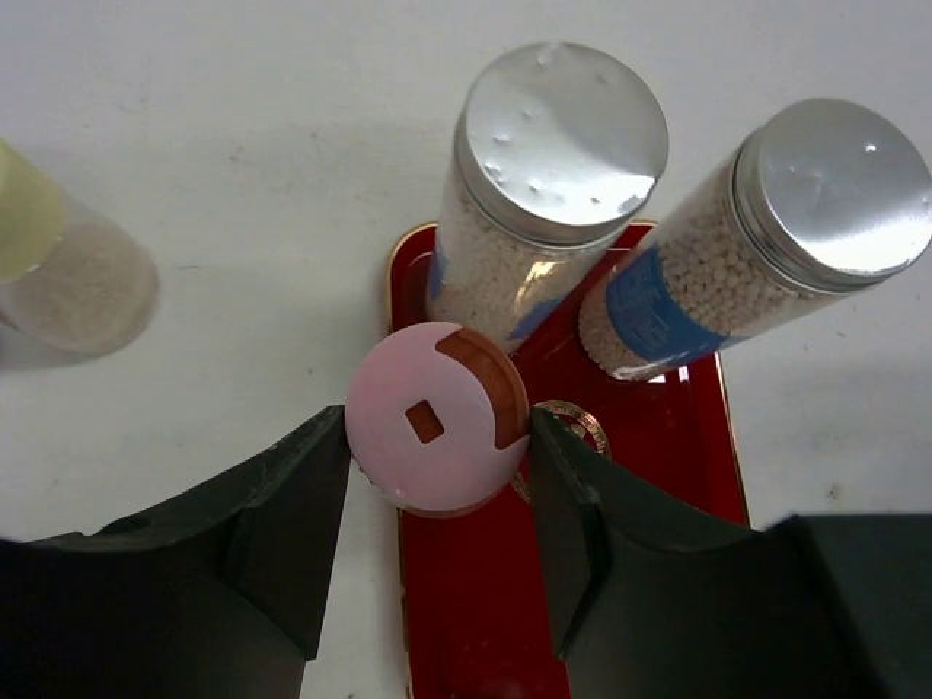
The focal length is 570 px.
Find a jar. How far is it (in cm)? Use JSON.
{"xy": [813, 214], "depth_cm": 15.7}
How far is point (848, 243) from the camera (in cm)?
15.7
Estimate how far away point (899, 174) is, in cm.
16.6
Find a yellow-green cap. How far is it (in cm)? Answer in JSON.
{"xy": [31, 197], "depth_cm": 18.6}
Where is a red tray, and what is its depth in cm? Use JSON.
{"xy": [476, 637], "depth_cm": 26.1}
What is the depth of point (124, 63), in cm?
30.5
